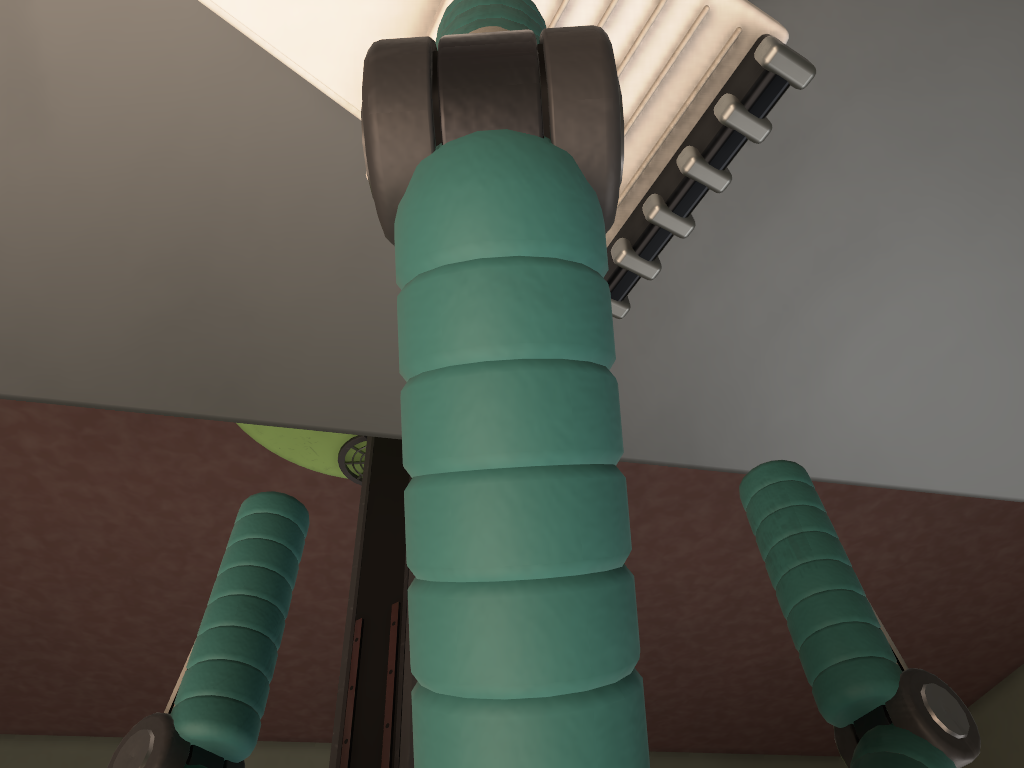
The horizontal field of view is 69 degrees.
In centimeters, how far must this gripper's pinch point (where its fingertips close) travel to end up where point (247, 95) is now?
32.0

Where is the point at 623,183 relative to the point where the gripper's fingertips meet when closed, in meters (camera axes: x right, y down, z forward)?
(0.050, -0.091, 0.207)

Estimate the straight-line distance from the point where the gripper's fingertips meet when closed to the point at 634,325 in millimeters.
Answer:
373

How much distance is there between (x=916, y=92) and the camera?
0.40m

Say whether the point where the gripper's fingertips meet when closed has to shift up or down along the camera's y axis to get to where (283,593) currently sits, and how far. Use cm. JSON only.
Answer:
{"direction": "down", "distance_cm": 3.8}

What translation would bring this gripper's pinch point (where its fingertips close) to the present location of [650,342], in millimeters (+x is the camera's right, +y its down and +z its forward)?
(93, -28, 373)

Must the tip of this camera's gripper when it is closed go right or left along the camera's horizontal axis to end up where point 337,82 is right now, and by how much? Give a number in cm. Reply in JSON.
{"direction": "left", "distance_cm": 7.6}

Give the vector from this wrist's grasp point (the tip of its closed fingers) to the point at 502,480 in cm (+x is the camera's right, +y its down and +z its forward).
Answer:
(-0.1, 0.5, -9.3)

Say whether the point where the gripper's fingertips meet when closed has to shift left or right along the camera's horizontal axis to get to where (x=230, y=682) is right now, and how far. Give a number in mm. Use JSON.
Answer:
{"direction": "left", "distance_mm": 45}

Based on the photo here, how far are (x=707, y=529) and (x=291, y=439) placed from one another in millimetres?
1096

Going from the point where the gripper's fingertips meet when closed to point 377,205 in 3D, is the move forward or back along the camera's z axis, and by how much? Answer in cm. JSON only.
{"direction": "back", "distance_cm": 8.5}

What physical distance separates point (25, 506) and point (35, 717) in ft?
3.42

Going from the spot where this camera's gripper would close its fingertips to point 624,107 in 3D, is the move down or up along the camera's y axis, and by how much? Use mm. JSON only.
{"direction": "up", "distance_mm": 117}

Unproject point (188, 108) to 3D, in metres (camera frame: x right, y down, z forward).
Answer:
(-0.167, -0.142, 0.384)

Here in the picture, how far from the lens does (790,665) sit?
7.751ft

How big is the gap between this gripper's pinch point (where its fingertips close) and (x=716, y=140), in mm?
213

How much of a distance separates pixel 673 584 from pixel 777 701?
0.87 m

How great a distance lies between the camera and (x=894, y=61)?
1.283 ft

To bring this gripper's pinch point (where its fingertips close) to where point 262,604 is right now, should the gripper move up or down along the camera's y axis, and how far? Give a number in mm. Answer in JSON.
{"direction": "down", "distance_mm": 38}

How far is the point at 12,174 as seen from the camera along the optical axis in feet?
1.32
